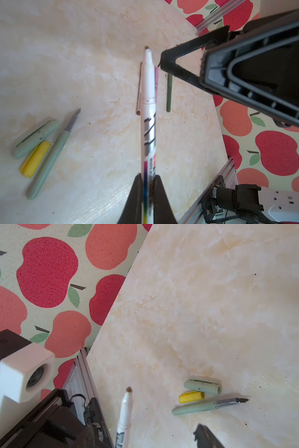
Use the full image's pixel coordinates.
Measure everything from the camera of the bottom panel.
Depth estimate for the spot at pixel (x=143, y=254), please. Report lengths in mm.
Approx. 484 mm
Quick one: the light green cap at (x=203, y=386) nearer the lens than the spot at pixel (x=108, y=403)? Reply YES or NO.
YES
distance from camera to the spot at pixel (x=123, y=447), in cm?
Approx. 13.5 cm
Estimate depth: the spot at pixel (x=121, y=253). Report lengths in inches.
Approx. 21.4 in
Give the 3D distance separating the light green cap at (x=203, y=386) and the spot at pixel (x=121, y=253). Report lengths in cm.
Approx. 45.4 cm
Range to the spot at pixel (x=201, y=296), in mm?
Approx. 315 mm
